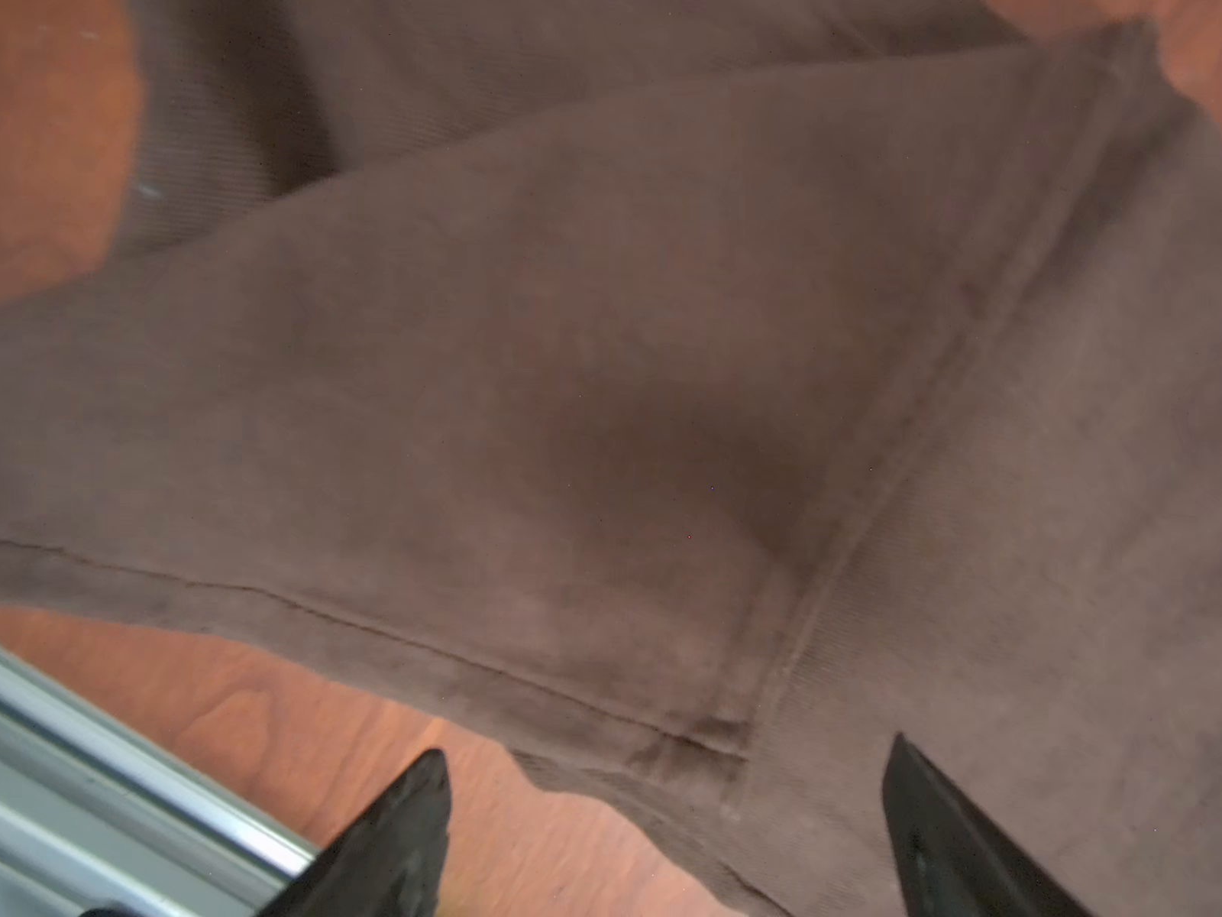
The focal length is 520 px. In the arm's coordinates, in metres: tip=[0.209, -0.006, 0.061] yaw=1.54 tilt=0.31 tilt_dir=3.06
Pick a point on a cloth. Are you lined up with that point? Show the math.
Cloth: pixel (730, 387)
Spot straight below the gripper: (661, 634)
Gap right in the picture ≈ 0.018 m
Gap up in the picture ≈ 0.065 m
Picture right, in the arm's axes = (cos(yaw), sin(yaw)) = (cos(1.54), sin(1.54)) = (0.031, 1.000)
Picture up, in the arm's axes = (-sin(yaw), cos(yaw)) = (-1.000, 0.031)
Move = gap right × picture right + gap up × picture up = 0.018 × (0.031, 1.000) + 0.065 × (-1.000, 0.031) = (-0.064, 0.020) m
Target = tip + move = (0.209, -0.006) + (-0.064, 0.020) = (0.145, 0.014) m
Distance to move = √((-0.064)² + 0.020²) = 0.067 m
Lined up (within 0.02 m)? 0.067 ≥ 0.02, so no
